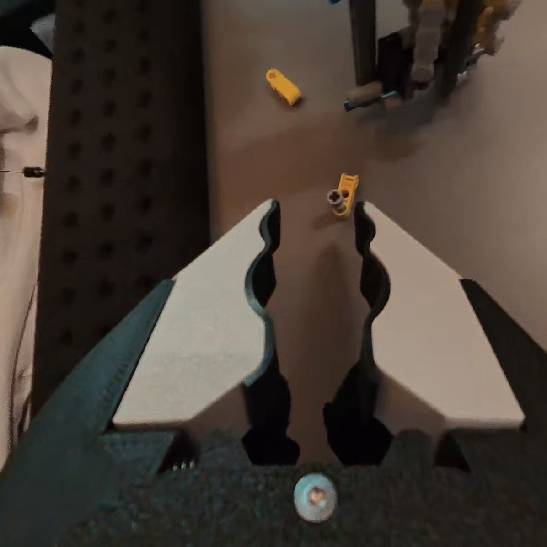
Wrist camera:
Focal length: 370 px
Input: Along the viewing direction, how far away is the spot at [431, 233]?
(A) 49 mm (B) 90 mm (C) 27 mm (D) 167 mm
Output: (D)
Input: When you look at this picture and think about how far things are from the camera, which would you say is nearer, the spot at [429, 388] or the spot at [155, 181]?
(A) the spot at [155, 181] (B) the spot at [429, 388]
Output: (B)
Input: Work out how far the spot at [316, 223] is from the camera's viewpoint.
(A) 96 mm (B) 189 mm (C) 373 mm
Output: (B)
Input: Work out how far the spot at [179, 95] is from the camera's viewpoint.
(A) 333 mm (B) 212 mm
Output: (B)
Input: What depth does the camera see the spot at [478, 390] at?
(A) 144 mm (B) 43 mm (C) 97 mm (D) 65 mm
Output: (D)
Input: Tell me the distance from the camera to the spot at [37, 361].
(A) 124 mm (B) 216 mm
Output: (B)
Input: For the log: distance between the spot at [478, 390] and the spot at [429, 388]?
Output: 9 mm.
